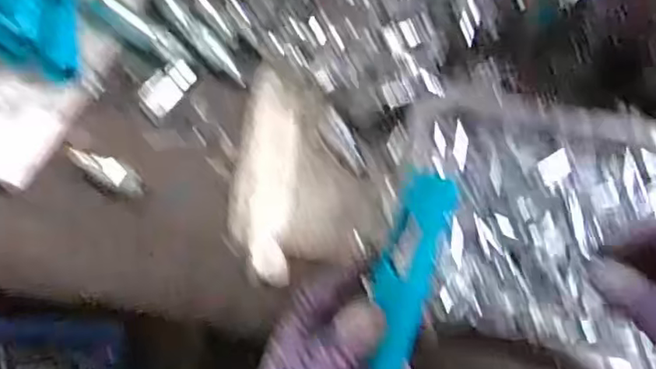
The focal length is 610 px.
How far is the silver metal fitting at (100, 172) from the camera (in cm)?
46.6
